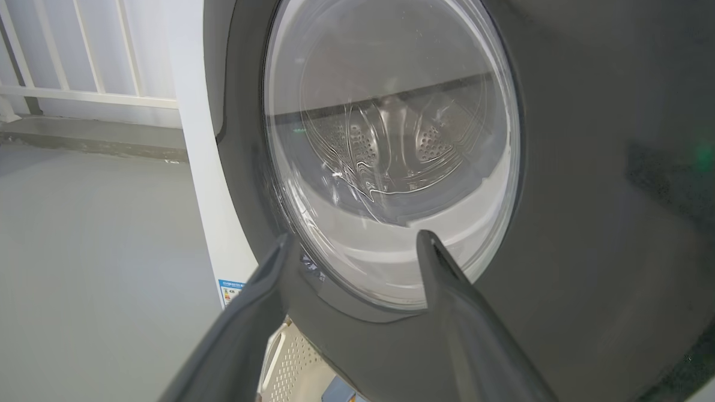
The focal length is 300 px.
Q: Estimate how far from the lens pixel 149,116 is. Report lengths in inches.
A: 56.6 in.
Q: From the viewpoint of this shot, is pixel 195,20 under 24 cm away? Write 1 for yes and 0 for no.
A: 0
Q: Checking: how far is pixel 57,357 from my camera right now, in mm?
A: 532 mm.
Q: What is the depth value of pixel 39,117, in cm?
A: 143.9 cm.
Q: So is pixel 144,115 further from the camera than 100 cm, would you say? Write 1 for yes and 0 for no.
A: 1
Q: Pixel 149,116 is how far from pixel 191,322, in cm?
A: 125.0 cm.
